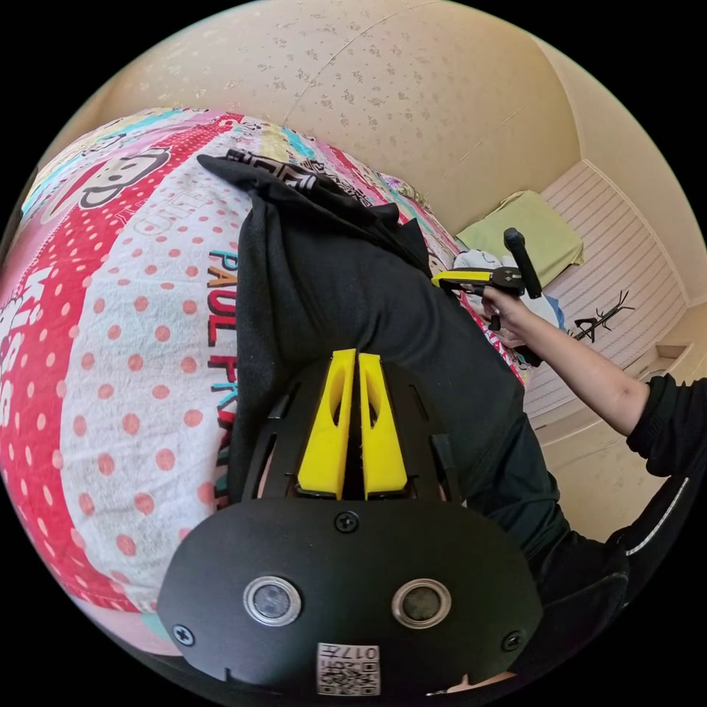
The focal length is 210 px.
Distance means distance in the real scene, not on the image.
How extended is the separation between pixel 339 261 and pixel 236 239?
10.1 cm

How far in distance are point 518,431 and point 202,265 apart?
0.631 m

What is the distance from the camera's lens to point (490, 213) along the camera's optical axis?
1.541 metres

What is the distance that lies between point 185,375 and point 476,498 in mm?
559

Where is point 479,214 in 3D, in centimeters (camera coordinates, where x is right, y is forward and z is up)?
(124.5, 154.9, 145.6)

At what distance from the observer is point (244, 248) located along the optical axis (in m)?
0.121

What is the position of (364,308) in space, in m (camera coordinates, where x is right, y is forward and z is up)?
(0.008, 0.182, 0.047)

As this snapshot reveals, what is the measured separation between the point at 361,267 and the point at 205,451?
0.695 feet

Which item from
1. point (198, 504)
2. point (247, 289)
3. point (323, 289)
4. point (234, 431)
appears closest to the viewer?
point (198, 504)

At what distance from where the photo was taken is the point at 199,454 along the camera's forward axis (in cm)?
6.1

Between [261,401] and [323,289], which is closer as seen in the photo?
[261,401]

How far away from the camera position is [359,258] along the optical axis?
0.718 feet

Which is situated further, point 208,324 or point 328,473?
point 208,324

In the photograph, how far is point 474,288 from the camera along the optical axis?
12.26 inches

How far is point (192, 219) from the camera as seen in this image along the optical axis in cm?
10.9

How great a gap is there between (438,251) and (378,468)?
71.3 centimetres

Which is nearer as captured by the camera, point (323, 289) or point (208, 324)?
point (208, 324)

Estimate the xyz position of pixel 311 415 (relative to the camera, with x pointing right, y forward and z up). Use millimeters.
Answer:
(-18, 83, -23)

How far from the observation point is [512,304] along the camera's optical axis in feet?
0.913

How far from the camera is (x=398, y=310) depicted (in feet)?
0.687

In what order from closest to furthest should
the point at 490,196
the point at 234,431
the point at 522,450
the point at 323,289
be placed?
the point at 234,431 < the point at 323,289 < the point at 522,450 < the point at 490,196

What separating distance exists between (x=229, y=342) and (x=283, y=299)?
4.9 cm

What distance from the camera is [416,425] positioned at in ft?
0.266
